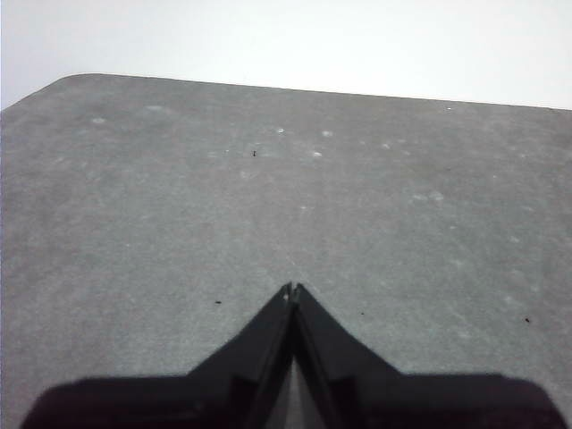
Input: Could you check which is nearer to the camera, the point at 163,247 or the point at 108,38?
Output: point at 163,247
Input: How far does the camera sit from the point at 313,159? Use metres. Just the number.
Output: 0.479
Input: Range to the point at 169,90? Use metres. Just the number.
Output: 0.651
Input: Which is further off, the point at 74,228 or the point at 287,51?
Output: point at 287,51
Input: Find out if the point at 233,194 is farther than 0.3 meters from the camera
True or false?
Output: True.
